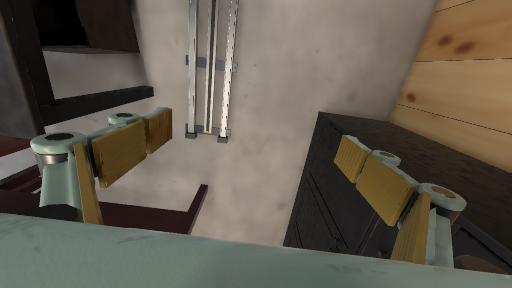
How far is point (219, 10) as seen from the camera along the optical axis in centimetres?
109.2

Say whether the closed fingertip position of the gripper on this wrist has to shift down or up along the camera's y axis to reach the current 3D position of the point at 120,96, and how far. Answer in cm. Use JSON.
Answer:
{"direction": "up", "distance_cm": 23.3}

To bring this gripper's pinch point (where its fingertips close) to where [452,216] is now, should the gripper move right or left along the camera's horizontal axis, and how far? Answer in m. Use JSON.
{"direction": "right", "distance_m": 0.107}

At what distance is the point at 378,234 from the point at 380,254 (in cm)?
7.1

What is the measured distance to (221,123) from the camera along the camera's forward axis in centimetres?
130.6

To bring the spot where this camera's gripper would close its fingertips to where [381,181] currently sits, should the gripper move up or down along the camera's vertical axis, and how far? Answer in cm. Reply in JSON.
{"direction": "down", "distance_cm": 3.5}

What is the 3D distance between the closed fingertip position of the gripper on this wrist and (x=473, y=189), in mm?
676

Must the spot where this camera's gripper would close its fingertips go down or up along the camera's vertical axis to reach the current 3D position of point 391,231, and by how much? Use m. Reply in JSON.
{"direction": "down", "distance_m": 0.265}

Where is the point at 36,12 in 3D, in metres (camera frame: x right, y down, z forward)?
(-1.058, -0.634, 0.910)

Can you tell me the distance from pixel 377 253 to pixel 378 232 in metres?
0.072

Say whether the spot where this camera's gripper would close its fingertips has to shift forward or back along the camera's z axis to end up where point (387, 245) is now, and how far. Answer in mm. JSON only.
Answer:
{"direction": "forward", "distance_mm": 362}

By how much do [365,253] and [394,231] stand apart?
0.544ft

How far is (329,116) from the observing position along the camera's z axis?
3.884 feet

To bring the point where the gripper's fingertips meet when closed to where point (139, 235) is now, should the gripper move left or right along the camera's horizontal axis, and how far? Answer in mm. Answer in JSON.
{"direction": "left", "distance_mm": 19}

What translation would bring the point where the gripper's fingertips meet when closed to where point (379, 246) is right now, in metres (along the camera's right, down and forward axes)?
(0.387, 0.330, 0.393)

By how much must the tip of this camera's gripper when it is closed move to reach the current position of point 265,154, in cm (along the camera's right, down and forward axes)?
(7.1, 8.8, 123.5)

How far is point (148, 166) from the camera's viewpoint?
1.486 m

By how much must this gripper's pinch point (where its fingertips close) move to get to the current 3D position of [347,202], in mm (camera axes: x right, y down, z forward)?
(394, 261, 616)

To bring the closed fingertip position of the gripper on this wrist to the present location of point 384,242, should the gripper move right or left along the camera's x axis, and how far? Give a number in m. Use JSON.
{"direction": "right", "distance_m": 0.390}

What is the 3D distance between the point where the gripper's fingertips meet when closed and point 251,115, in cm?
113.9
